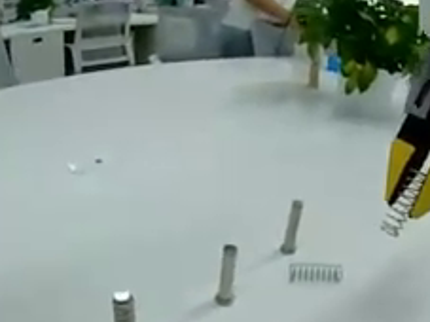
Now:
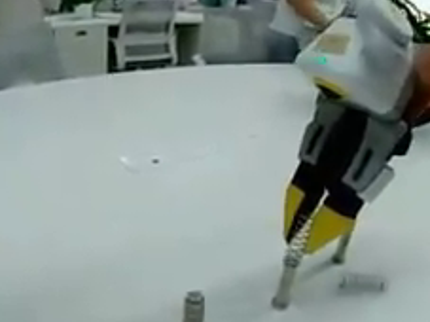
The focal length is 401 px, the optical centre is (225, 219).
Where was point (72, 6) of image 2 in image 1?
[28, 13]
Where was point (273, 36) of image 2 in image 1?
[227, 32]
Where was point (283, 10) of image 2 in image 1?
[238, 5]
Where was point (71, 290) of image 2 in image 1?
[12, 298]
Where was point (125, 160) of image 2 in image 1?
[72, 162]
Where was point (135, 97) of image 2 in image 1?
[85, 99]
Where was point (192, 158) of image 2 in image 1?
[139, 156]
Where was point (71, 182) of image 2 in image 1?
[16, 188]
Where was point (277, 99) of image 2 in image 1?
[230, 93]
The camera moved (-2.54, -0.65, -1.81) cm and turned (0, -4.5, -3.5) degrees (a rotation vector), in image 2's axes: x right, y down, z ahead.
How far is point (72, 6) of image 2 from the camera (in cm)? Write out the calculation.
Same point in image 1: (28, 13)
Lens distortion: too large to triangulate
Depth ≈ 311.4 cm
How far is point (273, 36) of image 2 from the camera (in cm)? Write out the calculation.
Same point in image 1: (227, 32)
Lens distortion: too large to triangulate
Depth ≈ 164.4 cm
